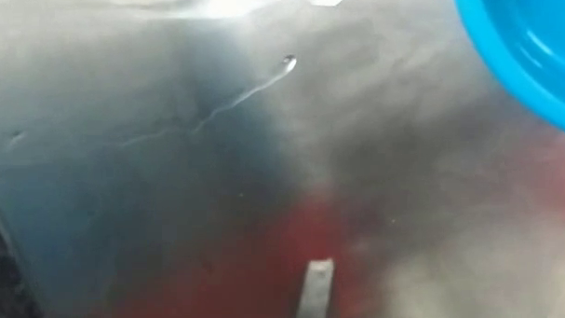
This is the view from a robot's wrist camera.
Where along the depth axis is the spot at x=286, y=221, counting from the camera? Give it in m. about 0.241 metres
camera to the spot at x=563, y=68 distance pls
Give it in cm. about 19.9 centimetres
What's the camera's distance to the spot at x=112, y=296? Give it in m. about 0.165 metres
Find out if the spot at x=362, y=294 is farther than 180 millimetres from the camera yes
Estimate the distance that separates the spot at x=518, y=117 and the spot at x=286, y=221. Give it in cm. about 8.7 centimetres
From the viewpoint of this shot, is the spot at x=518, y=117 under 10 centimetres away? no
